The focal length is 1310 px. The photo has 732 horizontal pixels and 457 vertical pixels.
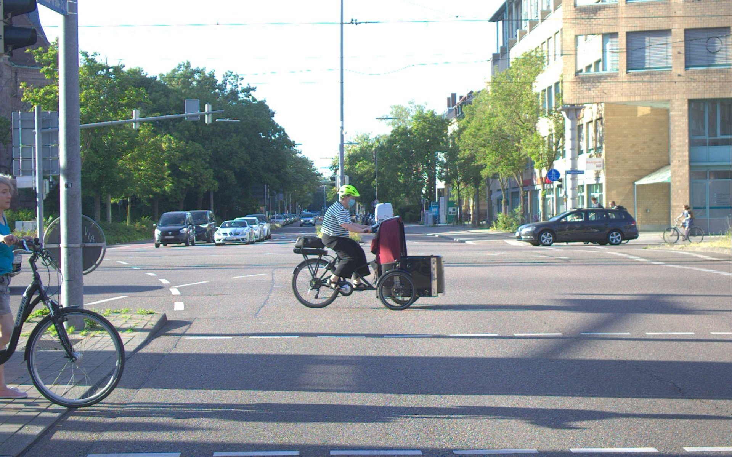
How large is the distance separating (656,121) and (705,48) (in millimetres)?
11999

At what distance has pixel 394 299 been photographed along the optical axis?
17.2 metres

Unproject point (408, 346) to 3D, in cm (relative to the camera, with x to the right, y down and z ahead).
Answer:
(45, 122, 1308)

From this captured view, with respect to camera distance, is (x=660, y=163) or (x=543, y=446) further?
(x=660, y=163)

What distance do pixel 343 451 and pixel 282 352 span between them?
4.81 metres

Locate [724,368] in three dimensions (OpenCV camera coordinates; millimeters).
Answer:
(3168, 1261, 11468)

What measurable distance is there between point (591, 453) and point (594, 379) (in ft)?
9.67

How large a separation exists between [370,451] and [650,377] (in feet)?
12.7

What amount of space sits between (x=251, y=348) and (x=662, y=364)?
4011mm

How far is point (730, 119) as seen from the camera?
65300mm

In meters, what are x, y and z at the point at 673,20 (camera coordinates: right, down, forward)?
(15.50, -10.12, 65.39)

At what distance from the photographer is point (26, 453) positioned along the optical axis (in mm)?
7837

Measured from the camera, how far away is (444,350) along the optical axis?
12.7m

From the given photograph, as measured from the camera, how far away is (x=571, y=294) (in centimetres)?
1909

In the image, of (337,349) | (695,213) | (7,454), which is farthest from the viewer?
(695,213)

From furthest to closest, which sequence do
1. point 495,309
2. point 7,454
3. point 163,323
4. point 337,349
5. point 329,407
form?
point 495,309, point 163,323, point 337,349, point 329,407, point 7,454

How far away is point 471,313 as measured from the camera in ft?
53.3

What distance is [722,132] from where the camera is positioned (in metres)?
65.5

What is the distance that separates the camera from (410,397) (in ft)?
32.5

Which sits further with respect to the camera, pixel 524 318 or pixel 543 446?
pixel 524 318

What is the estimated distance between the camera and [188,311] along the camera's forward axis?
17.4 m

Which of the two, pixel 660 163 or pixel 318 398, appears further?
pixel 660 163

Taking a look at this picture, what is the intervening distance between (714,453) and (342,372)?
4.17m
